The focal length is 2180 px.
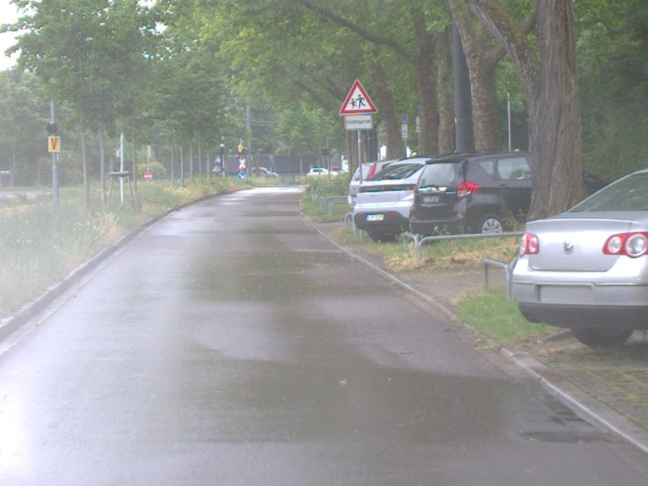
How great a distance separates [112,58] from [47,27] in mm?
1634

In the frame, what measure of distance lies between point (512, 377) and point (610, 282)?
100 centimetres

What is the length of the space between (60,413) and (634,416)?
139 inches

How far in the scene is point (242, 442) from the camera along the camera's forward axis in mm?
12231

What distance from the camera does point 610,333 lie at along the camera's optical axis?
17.2 m

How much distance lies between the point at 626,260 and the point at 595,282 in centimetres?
34

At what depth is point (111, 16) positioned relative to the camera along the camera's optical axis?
1890 inches

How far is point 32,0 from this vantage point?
48392 mm

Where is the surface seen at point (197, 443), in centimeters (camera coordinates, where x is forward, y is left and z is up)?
(1219, 71, -111)

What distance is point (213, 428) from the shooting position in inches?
499

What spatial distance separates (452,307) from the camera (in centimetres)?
2319

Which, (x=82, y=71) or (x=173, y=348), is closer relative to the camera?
(x=173, y=348)

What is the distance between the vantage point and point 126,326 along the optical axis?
67.5 feet

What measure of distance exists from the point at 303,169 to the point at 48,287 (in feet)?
82.2

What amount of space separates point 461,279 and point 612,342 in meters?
10.3

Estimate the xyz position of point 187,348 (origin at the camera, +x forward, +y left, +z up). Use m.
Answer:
(18.28, 1.15, -0.88)

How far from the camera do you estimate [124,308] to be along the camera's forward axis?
23.4 metres

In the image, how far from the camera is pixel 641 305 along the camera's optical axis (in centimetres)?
1581

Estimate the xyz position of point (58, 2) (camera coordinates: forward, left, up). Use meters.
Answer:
(48.04, 5.90, 5.29)
